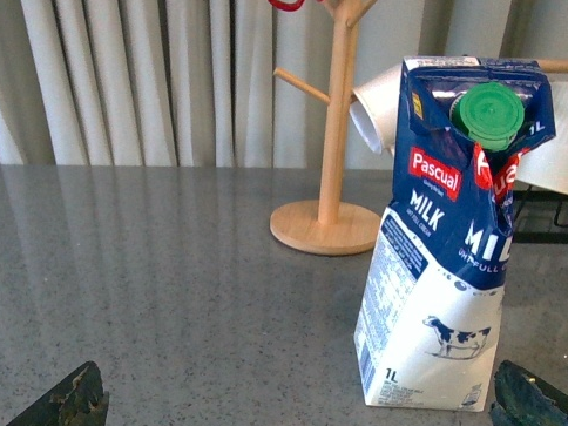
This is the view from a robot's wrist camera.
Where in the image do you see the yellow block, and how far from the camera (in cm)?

Not found.

